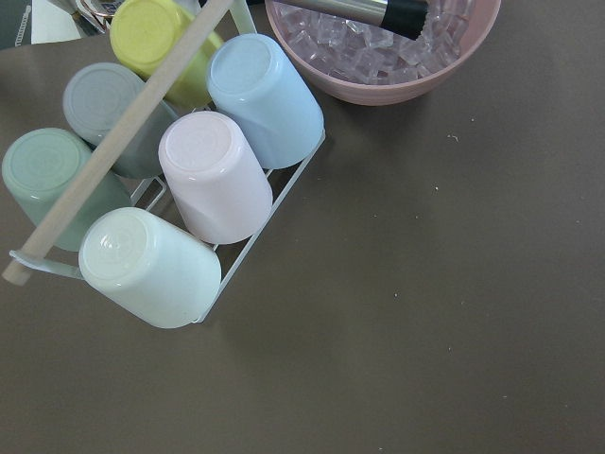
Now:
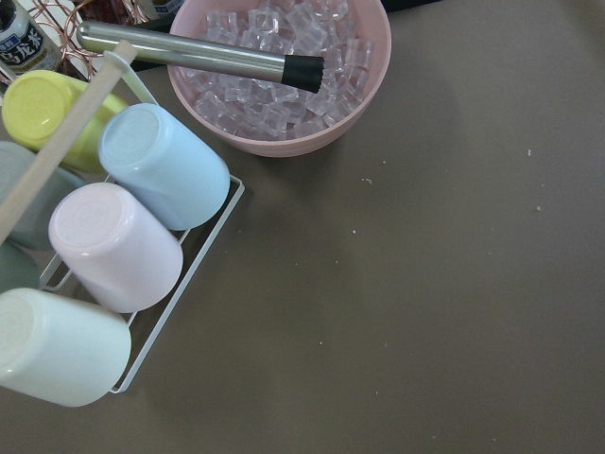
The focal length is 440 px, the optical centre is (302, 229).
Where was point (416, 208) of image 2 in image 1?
[503, 169]
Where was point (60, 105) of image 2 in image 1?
[170, 30]
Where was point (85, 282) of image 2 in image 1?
[185, 207]
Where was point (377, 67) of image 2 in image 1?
[484, 15]
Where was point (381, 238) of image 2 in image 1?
[463, 197]
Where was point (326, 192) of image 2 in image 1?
[409, 146]
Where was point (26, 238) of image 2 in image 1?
[125, 163]
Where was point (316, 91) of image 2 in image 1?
[414, 37]
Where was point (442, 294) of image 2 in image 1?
[524, 258]
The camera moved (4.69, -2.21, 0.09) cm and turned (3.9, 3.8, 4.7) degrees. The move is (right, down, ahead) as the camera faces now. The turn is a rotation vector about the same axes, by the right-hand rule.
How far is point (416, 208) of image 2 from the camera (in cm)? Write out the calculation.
In image 1: (503, 169)
Lens distortion: small
With the camera's turn undone = (503, 169) rotated by (-3.9, -3.8, -4.7) degrees = (463, 186)
Shift in x = 463 - 416 = 47 px
Pixels from centre = 463 - 302 = 161 px
Depth = (focal length × move right - pixels from centre × move ahead) / shift = (440 × 4.69 - 161 × 0.09) / 47 = (2063.6 - 14.49) / 47 = 2049.11 / 47 = 43.6 cm
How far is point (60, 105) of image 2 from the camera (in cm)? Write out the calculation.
In image 1: (170, 30)
Lens distortion: small
With the camera's turn undone = (170, 30) rotated by (-3.9, -3.8, -4.7) degrees = (127, 73)
Shift in x = 127 - 60 = 67 px
Pixels from centre = 127 - 302 = -175 px
Depth = (focal length × move right - pixels from centre × move ahead) / shift = (440 × 4.69 - (-175) × 0.09) / 67 = (2063.6 - (-15.75)) / 67 = 2079.35 / 67 = 31.0 cm
